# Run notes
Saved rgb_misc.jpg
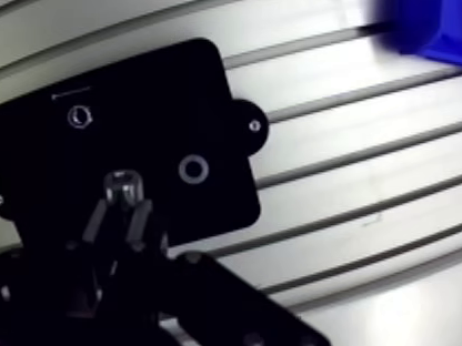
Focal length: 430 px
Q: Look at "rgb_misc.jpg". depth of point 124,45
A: 31.0 centimetres
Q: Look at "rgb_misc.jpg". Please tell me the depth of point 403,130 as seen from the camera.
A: 34.3 centimetres
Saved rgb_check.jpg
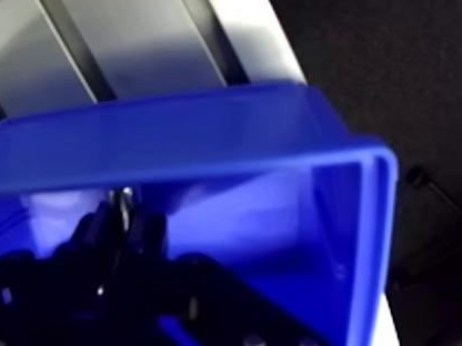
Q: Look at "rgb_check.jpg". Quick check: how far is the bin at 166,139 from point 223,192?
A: 7.2 centimetres
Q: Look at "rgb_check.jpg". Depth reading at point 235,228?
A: 19.2 centimetres
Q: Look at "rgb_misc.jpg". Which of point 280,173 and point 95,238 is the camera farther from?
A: point 280,173
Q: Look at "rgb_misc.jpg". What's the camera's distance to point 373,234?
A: 36.6 centimetres
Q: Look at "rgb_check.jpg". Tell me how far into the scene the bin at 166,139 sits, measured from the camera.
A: 11.6 centimetres
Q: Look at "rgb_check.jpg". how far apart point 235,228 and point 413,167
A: 114.4 centimetres
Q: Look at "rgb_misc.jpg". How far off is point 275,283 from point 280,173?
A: 10.0 centimetres
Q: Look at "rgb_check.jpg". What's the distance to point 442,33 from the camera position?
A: 102.4 centimetres
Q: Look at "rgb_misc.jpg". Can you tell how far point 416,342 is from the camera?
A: 39.5 centimetres
